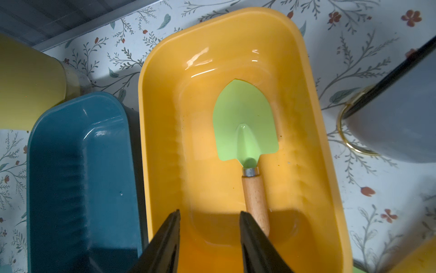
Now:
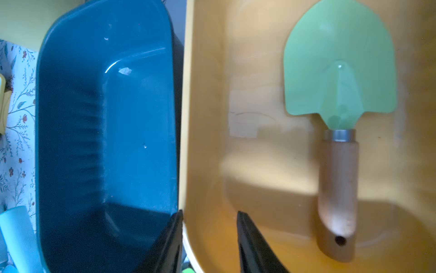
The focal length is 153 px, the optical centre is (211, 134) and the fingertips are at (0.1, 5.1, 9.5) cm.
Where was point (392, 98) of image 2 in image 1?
[275, 144]
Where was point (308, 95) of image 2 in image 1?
[229, 147]
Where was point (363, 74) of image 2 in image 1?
[257, 131]
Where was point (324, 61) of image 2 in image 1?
[235, 123]
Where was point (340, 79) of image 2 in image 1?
[245, 134]
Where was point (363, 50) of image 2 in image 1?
[255, 116]
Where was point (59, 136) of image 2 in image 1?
[46, 198]
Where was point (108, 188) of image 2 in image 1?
[91, 235]
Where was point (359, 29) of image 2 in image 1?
[251, 102]
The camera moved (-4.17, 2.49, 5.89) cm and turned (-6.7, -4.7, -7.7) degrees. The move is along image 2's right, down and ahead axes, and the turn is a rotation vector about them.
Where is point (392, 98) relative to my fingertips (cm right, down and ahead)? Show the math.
Same point in image 1: (275, 144)
Lens distortion: small
Corrected for the turn = (275, 144) rotated by (6.7, 4.7, 7.7) degrees = (289, 136)
Shift in x = 289 - 392 = -103 px
Pixels from centre = 289 - 211 = 78 px
Depth = (focal length * move right - pixels from centre * move ahead) / shift = (153 * (-4.17) - 78 * 5.89) / (-103) = (-638.01 - 459.42) / (-103) = -1097.43 / (-103) = 10.7 cm
Right of the camera ~ 12.7 cm
Down from the camera ~ -2.3 cm
Offset = (right, down, depth) - fingertips = (12.7, -2.3, 10.7) - (0.1, 5.1, 9.5) = (12.6, -7.4, 1.2) cm
Is that point where the fingertips would close? no
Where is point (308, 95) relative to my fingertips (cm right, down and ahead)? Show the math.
Same point in image 1: (229, 147)
Lens distortion: small
Corrected for the turn = (229, 147) rotated by (6.7, 4.7, 7.7) degrees = (241, 132)
Shift in x = 241 - 308 = -67 px
Pixels from centre = 241 - 211 = 30 px
Depth = (focal length * move right - pixels from centre * move ahead) / shift = (153 * (-4.17) - 30 * 5.89) / (-67) = (-638.01 - 176.7) / (-67) = -814.71 / (-67) = 12.2 cm
Right of the camera ~ 7.7 cm
Down from the camera ~ -2.8 cm
Offset = (right, down, depth) - fingertips = (7.7, -2.8, 12.2) - (0.1, 5.1, 9.5) = (7.6, -7.9, 2.7) cm
Is that point where the fingertips would close? no
